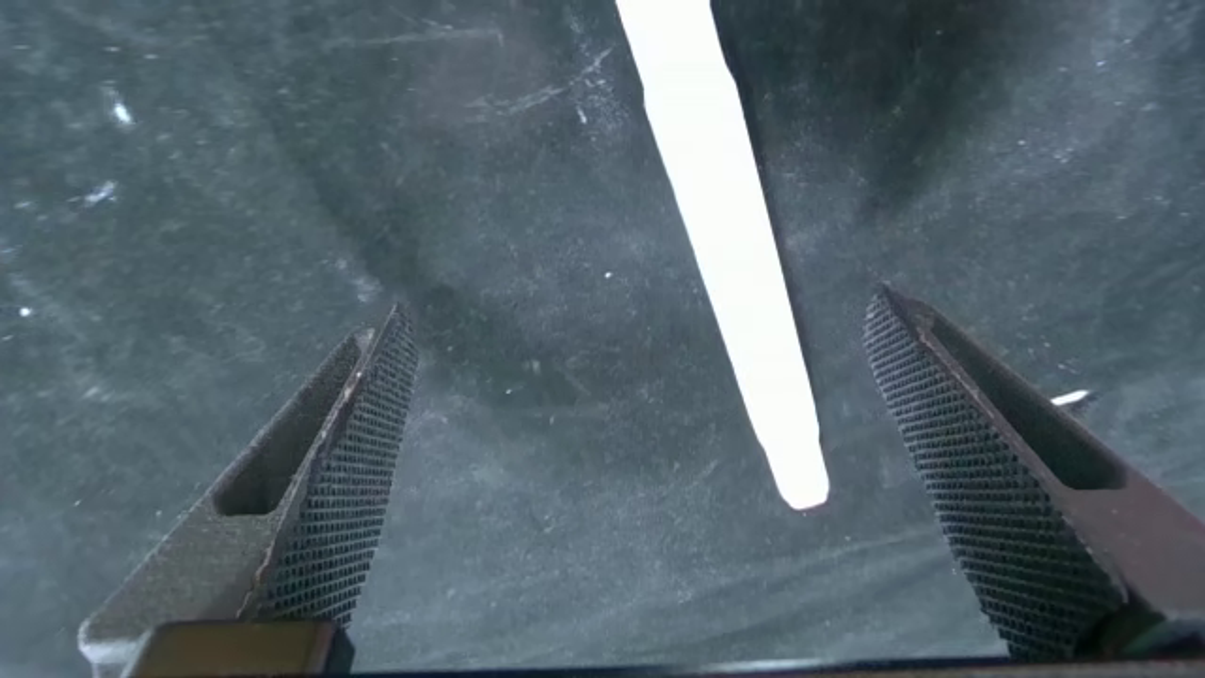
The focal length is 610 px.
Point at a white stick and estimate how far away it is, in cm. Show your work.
Location: (725, 245)
Endpoints: (695, 259), (775, 237)
Span in the image = √((775 - 695)² + (259 - 237)²) = 83 px
Physical span ≈ 1.7 cm
Depth = focal length · physical span / span in the image = 610 · 1.7 / 83 = 12.5 cm
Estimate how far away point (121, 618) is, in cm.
6.0
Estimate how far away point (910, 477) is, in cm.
18.5
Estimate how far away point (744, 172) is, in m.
0.118
